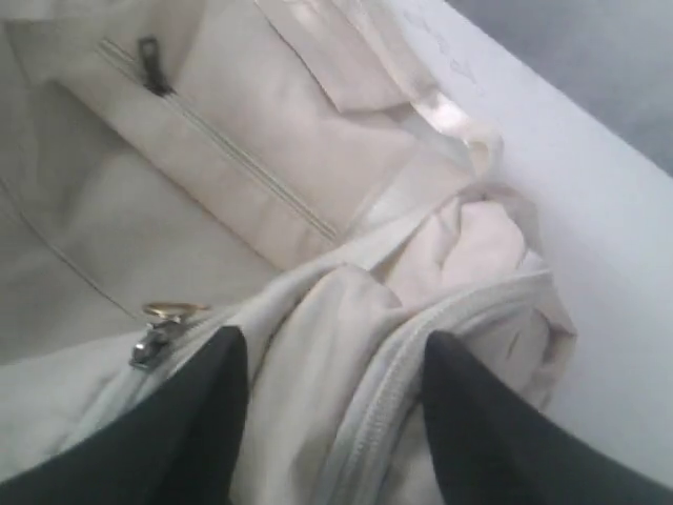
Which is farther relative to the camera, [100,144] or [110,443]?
[100,144]

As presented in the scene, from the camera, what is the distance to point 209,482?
0.294 ft

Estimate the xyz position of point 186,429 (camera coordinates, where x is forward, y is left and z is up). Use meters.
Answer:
(0.076, 0.022, -0.029)

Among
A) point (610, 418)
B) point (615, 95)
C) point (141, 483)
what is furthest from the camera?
point (615, 95)

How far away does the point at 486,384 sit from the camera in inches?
3.62

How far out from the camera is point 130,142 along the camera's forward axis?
318 mm

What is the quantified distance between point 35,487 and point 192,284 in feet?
0.76

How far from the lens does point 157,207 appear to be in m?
0.31

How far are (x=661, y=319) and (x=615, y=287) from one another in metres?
0.03

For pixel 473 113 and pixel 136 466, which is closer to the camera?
pixel 136 466

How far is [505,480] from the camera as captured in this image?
0.07 m

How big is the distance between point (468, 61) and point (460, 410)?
1.051 feet

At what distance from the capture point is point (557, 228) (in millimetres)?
318

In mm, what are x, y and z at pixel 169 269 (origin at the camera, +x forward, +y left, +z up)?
(290, 92, -21)

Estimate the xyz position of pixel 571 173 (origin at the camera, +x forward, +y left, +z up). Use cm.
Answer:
(33.4, -15.1, 3.8)

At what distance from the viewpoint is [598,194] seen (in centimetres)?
32.8

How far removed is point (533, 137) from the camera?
0.34m

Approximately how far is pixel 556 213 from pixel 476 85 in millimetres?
103

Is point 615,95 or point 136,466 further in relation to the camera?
point 615,95

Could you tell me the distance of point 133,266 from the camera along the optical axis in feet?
0.95

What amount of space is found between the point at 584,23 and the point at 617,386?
0.27 metres

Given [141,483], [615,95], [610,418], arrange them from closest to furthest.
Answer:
[141,483] → [610,418] → [615,95]

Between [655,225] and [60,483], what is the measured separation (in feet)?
1.14
